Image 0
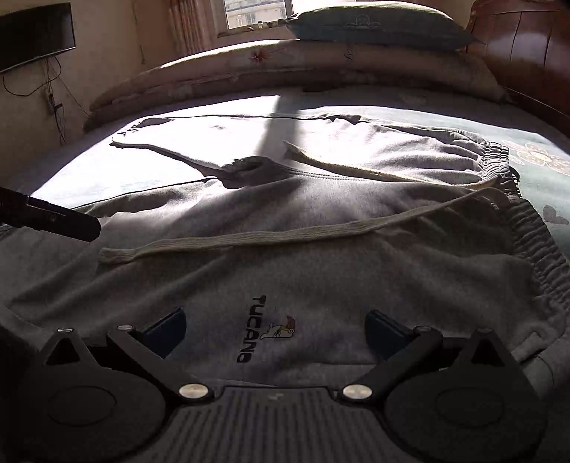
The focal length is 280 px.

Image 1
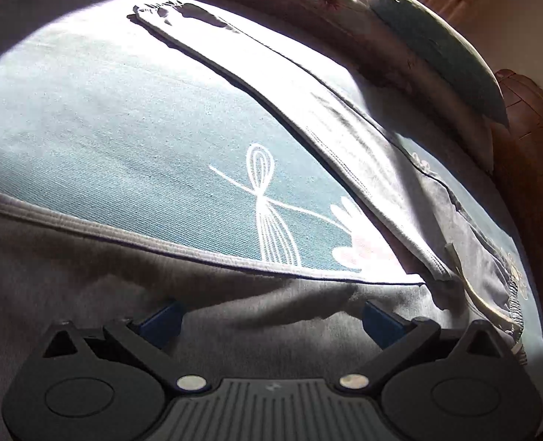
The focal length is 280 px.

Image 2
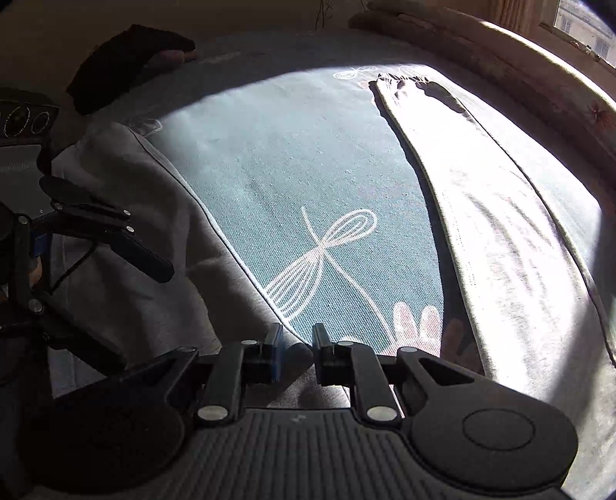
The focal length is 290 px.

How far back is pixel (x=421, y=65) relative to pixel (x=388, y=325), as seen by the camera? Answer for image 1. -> Behind pixel (x=388, y=325), at a greater camera distance, sits pixel (x=421, y=65), by 60.2 cm.
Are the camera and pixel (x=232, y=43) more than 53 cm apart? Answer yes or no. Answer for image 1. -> no
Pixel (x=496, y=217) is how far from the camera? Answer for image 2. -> The distance between the lens and pixel (x=496, y=217) is 25.0 cm.
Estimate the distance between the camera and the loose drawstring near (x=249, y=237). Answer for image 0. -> The camera sees the loose drawstring near (x=249, y=237) at a depth of 21.0 cm.
